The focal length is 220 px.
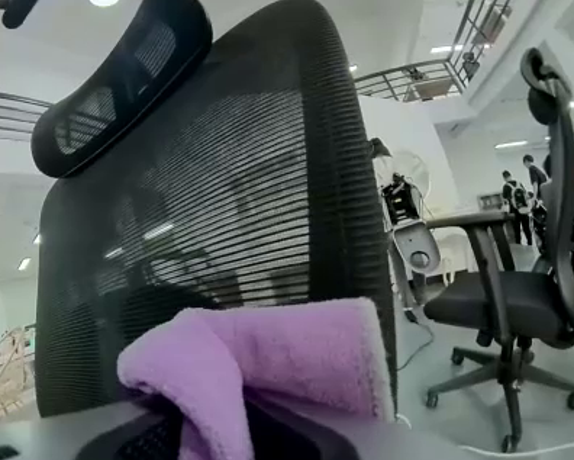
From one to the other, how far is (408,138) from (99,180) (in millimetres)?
3023

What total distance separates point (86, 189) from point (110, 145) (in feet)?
0.220

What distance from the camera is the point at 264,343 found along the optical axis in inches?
3.43

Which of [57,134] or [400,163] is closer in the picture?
[57,134]

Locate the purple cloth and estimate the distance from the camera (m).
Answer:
[274,350], 0.086 m

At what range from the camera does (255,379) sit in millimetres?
83

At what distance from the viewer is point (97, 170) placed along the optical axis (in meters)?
0.221

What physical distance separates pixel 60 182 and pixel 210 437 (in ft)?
1.381

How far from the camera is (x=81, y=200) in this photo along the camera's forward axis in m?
0.214

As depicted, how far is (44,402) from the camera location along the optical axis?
0.385ft

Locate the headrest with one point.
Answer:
[122, 66]

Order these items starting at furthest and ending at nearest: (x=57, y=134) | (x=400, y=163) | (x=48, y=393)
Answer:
(x=400, y=163) > (x=57, y=134) > (x=48, y=393)

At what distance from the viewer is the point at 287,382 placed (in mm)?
81

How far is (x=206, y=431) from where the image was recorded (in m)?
0.057

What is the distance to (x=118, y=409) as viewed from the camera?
46 millimetres

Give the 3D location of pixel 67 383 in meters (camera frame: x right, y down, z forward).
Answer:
(-0.248, 0.169, 0.128)

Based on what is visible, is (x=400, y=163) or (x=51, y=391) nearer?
(x=51, y=391)

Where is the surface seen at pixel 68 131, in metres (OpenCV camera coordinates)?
(-0.315, -0.179, 0.232)

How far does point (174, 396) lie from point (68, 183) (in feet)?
1.184
